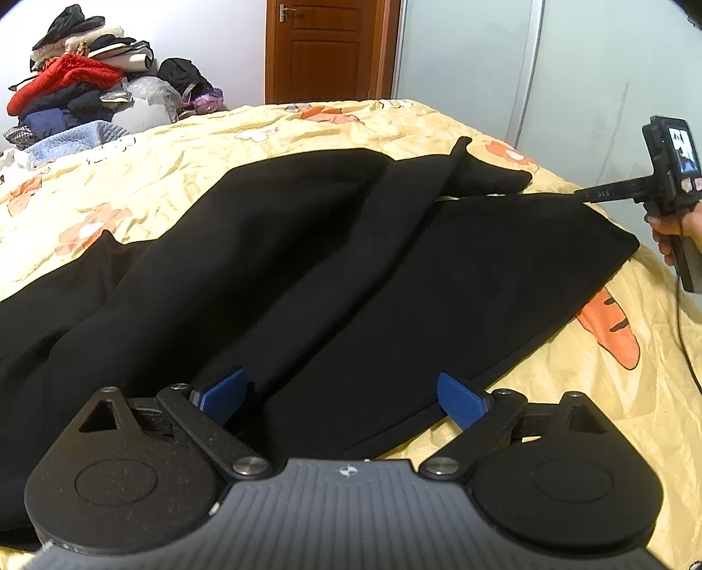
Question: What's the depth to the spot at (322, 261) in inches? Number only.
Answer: 8.7

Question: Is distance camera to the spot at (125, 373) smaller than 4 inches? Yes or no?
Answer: no

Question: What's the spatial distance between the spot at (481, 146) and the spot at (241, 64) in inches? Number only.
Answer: 84.4

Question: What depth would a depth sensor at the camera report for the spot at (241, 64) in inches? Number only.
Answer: 70.3

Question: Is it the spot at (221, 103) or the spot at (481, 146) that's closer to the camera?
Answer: spot at (481, 146)

